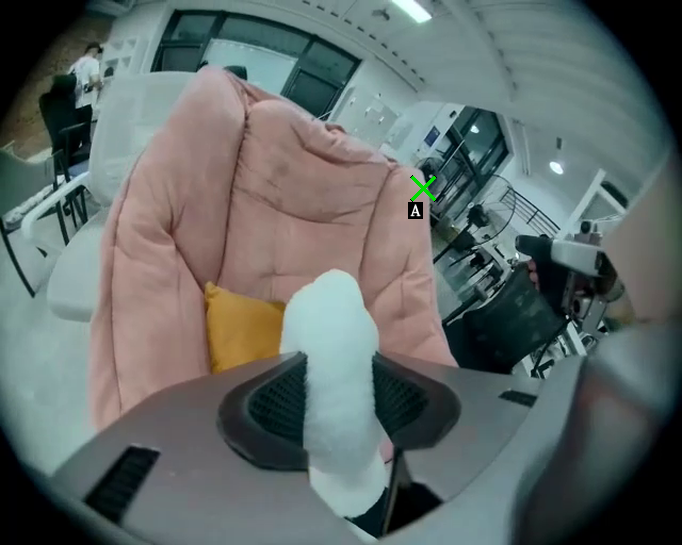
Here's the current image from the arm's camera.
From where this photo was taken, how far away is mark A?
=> About 35.5 centimeters.
